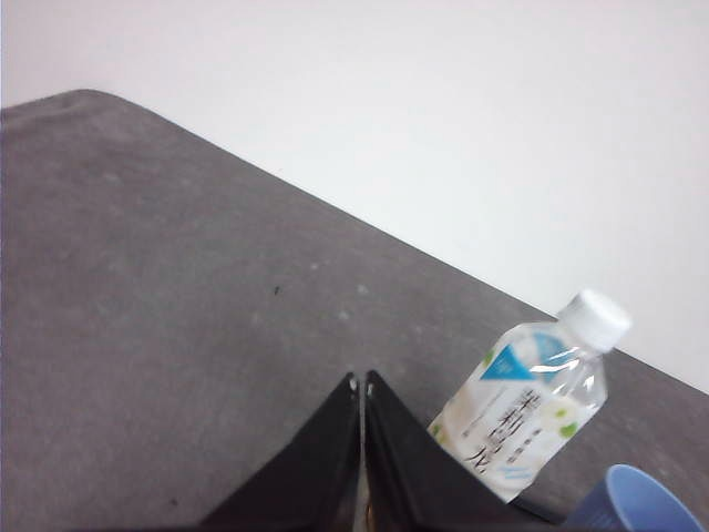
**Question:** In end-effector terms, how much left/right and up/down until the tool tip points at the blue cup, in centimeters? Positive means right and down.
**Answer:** 18.9, 21.3

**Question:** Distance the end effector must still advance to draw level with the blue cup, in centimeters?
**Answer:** 17.5

